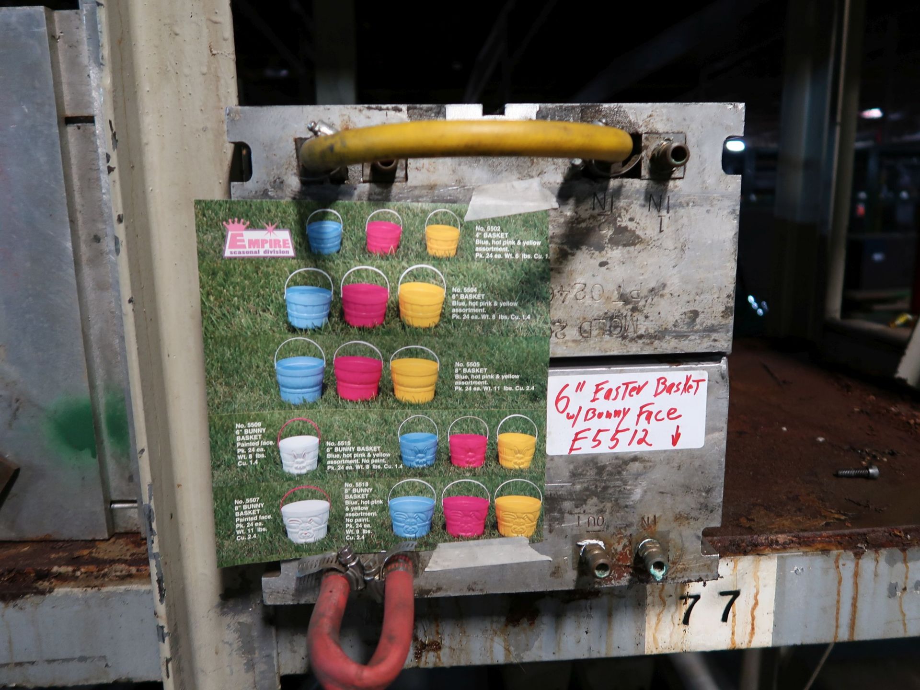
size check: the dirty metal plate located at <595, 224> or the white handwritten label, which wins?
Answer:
dirty metal plate
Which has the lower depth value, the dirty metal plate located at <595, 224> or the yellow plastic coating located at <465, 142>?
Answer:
yellow plastic coating
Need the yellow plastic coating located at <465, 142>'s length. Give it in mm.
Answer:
219
